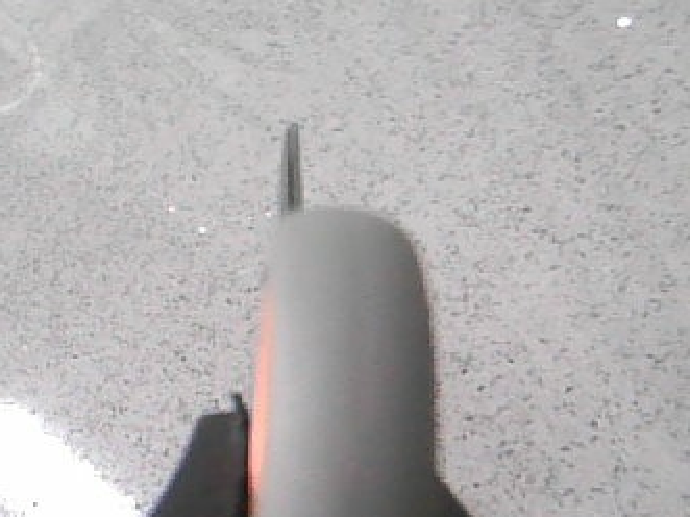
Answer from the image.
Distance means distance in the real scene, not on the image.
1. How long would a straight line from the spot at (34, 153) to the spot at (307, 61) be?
around 21.4cm
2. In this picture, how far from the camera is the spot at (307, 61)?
around 56.7cm
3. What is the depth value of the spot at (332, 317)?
around 6.4cm
